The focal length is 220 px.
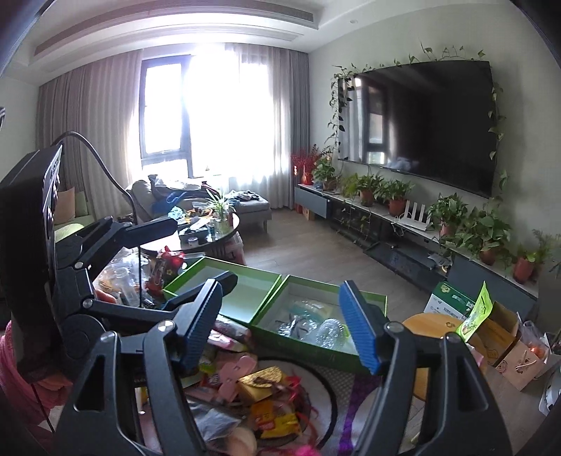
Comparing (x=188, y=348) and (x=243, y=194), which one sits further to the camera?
(x=243, y=194)

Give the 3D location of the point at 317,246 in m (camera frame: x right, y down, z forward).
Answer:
(0.329, 0.170, 1.993)

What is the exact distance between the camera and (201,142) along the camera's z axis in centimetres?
238.7

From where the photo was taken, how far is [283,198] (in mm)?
2970

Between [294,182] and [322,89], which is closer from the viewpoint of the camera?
[322,89]

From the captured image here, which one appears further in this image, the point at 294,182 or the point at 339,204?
the point at 294,182

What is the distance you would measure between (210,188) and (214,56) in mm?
1834

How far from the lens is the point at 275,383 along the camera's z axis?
0.29 m

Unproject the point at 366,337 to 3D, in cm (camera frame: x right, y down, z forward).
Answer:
(3.6, 4.6, 7.8)

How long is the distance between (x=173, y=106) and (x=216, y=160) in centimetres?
93.6

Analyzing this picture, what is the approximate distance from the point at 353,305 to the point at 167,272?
2.973 feet

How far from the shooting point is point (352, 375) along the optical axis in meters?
0.34

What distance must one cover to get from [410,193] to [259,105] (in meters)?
2.09

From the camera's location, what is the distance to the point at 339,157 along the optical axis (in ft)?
7.29

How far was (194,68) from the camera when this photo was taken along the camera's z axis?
1.97 m

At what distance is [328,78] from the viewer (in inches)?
82.14

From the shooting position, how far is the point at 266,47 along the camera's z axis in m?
2.12
